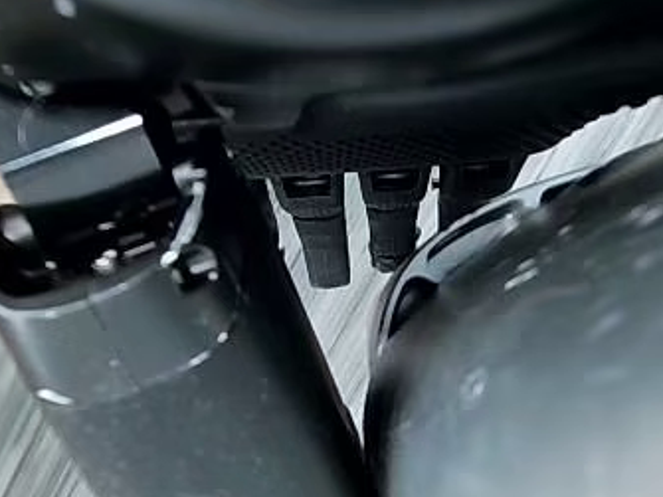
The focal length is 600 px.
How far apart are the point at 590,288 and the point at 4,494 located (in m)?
0.87

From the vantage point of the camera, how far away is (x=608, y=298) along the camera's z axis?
6.6 cm

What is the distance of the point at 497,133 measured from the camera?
7.0 centimetres

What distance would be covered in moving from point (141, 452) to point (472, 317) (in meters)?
0.04

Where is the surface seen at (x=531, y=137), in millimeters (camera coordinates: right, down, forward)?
(24, -13, 75)

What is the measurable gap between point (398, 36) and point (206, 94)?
0.060 ft

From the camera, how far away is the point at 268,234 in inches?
2.76

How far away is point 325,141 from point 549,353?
3.4cm

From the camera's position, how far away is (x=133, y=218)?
0.06 metres

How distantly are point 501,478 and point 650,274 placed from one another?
2.7 centimetres

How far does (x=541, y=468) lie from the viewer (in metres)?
0.06

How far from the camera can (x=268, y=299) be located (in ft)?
0.21

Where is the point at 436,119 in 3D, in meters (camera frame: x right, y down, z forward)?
(0.011, -0.013, 0.066)

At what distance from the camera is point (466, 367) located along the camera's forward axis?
0.238 feet

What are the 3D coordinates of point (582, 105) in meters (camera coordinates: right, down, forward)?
(0.026, -0.015, 0.067)

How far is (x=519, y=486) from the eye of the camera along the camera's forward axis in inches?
2.42

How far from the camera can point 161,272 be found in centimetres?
5.6
